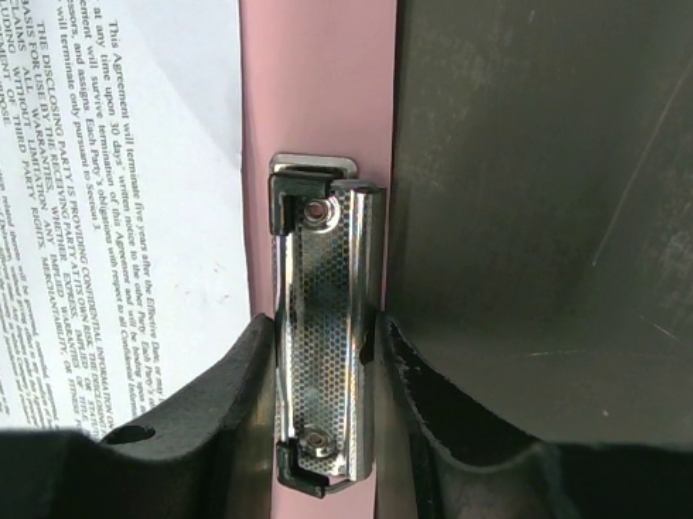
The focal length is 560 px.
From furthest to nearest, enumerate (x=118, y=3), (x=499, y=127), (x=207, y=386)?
(x=118, y=3), (x=499, y=127), (x=207, y=386)

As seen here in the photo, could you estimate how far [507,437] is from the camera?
0.07 metres

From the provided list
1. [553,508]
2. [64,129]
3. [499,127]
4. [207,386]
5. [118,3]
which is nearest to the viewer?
[553,508]

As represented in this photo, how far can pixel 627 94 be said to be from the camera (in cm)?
10.9

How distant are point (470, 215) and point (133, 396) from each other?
0.14 m

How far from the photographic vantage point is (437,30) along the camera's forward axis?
12.0 cm

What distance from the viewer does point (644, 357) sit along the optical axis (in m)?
0.12

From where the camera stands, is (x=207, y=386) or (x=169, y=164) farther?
(x=169, y=164)

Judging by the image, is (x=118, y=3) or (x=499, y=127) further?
(x=118, y=3)

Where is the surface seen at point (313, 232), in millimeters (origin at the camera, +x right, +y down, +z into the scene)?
(-9, -7, 143)

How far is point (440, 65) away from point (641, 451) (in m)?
0.10

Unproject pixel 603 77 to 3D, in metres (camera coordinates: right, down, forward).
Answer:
(0.051, -0.037, 0.110)

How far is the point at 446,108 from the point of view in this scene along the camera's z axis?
125mm

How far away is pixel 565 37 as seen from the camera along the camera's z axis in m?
0.11

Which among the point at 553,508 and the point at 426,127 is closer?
the point at 553,508

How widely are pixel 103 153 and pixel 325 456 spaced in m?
0.12

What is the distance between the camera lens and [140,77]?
158 millimetres

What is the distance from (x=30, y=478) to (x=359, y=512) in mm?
163

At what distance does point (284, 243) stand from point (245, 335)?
30mm

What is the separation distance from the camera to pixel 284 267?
146 mm

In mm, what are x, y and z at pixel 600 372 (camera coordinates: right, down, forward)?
(60, 27, 131)

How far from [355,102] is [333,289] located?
47 millimetres

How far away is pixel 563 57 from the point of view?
11.2cm
